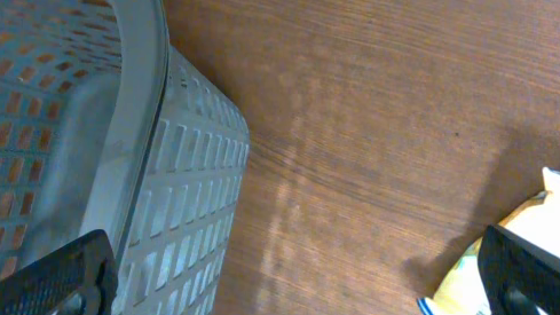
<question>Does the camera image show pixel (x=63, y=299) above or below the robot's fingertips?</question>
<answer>Below.</answer>
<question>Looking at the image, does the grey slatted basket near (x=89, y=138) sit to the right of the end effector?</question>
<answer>No.</answer>
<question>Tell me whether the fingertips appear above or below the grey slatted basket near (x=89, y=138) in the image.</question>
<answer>Below.</answer>
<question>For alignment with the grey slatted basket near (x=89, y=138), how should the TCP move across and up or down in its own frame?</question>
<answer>24.2 cm to the left, then 13.7 cm down.</answer>
